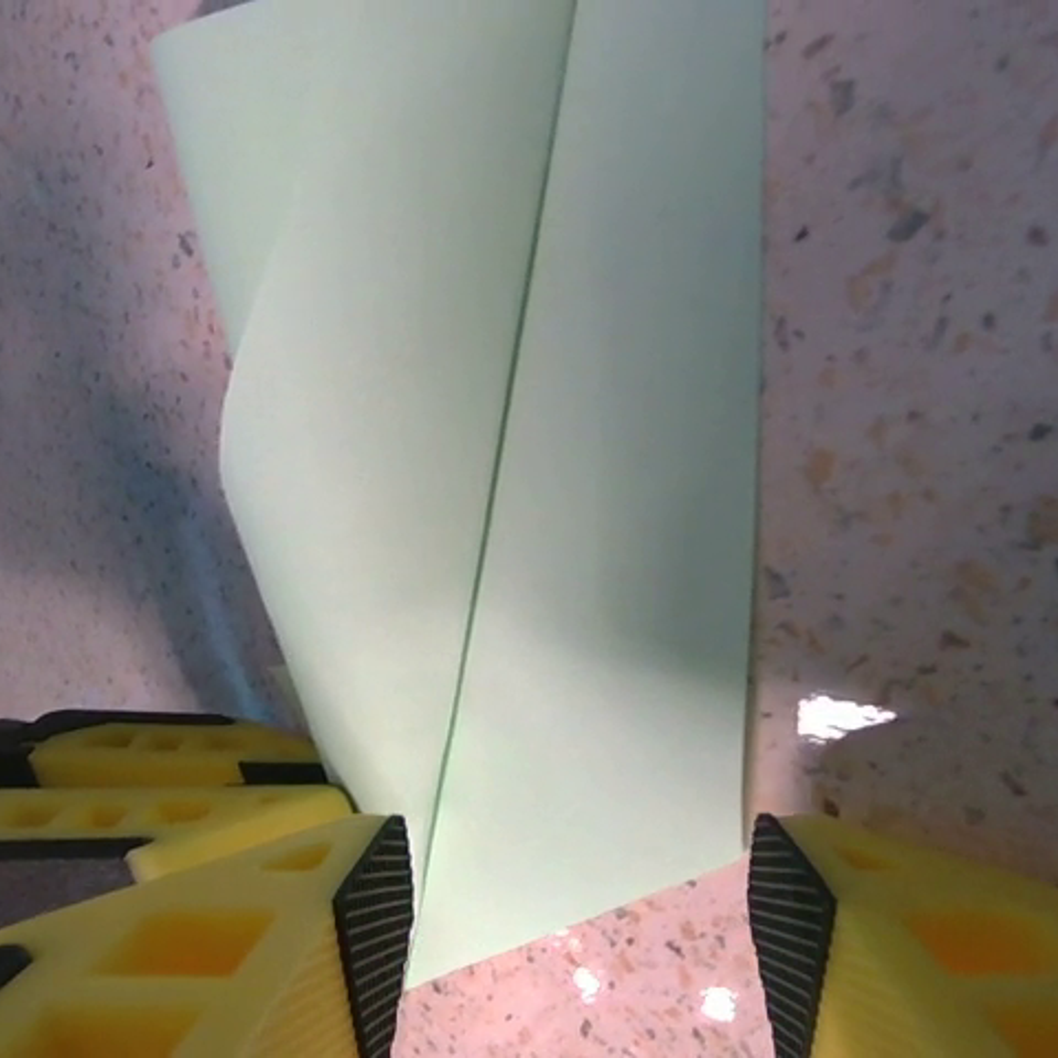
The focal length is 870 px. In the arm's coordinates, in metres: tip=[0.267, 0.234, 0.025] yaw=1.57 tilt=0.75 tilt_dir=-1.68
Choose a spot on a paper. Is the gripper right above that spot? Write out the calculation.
Paper: pixel (521, 441)
Where the gripper would land: (686, 774)
Offset right in the image ~ -0.025 m
Offset up in the image ~ 0.038 m
Image right, in the arm's axes = (cos(yaw), sin(yaw)) = (cos(1.57), sin(1.57)) = (0.001, 1.000)
Image up, in the arm's axes = (-sin(yaw), cos(yaw)) = (-1.000, 0.001)
Move = offset right * image right + offset up * image up = -0.025 * (0.001, 1.000) + 0.038 * (-1.000, 0.001) = (-0.038, -0.025) m
Goal = tip + move = (0.267, 0.234) + (-0.038, -0.025) = (0.229, 0.209) m
Distance to move = sqrt((-0.038)**2 + (-0.025)**2) = 0.045 m
Lined up (within 0.02 m)? 0.045 >= 0.02, so no
